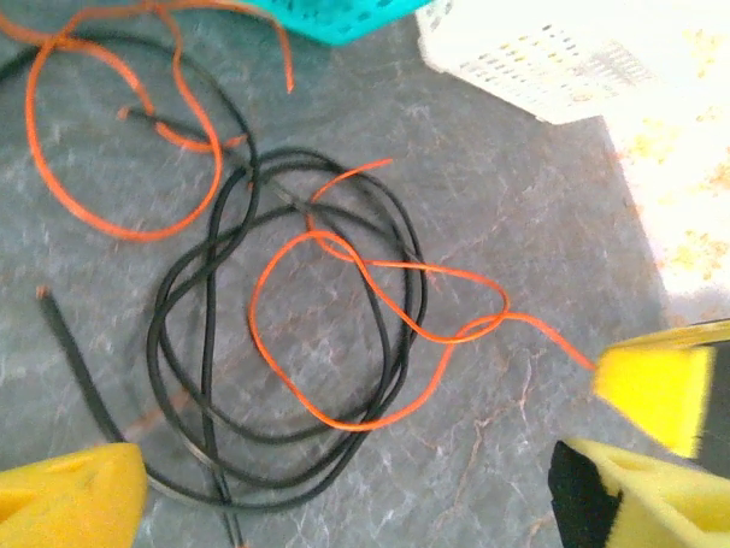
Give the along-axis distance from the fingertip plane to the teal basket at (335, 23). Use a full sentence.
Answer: The forward offset of the teal basket at (335, 23) from the gripper's fingertips along the gripper's axis is 0.192 metres.
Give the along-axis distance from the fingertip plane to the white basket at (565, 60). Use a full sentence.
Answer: The forward offset of the white basket at (565, 60) from the gripper's fingertips along the gripper's axis is 0.267 metres.
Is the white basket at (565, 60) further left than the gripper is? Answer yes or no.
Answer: no
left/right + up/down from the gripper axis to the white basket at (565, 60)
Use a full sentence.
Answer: The sideways and vertical offset from the gripper's axis to the white basket at (565, 60) is 0.139 metres to the right and 0.073 metres up.
